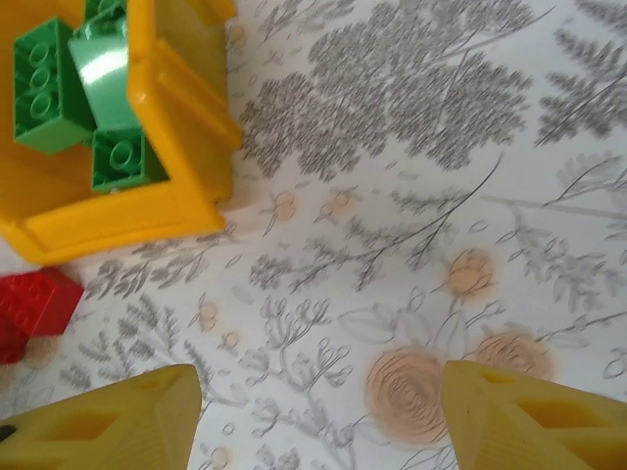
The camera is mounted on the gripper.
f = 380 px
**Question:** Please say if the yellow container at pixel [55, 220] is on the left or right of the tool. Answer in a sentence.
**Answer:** To line up with the yellow container at pixel [55, 220], the gripper must shift left.

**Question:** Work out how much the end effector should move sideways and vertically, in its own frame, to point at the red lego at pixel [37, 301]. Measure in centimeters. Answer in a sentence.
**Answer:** The in-plane displacement from the gripper axis to the red lego at pixel [37, 301] amounts to 15.8 centimeters to the left and 5.3 centimeters down.

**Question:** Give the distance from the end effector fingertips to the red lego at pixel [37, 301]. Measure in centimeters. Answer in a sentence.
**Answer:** The red lego at pixel [37, 301] lies roughly 20.0 centimeters from the fingertips.

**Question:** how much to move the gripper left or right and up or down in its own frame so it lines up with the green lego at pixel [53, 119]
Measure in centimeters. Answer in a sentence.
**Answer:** To line the gripper up with the green lego at pixel [53, 119] in its own frame, it should move 13.2 centimeters to the left and 4.4 centimeters up.

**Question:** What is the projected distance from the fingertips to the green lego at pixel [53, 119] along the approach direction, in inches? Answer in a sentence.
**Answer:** The forward offset of the green lego at pixel [53, 119] from the gripper's fingertips along the approach axis is 5.0 inches.

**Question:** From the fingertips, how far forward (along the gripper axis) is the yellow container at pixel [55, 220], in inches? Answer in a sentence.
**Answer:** Projected onto the approach axis, the distance from the fingertips to the yellow container at pixel [55, 220] comes to 4.1 inches.

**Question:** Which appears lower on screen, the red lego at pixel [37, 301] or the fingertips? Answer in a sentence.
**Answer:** In the picture, the fingertips appear lower than the red lego at pixel [37, 301].

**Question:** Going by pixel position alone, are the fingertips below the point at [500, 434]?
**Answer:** No.

